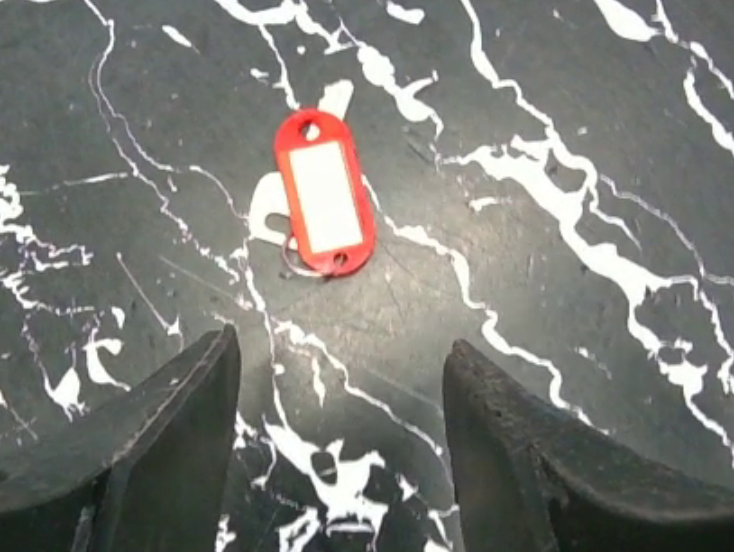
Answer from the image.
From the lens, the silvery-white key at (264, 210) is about 201mm away.
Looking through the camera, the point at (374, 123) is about 206mm away.
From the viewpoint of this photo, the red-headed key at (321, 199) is 197mm away.
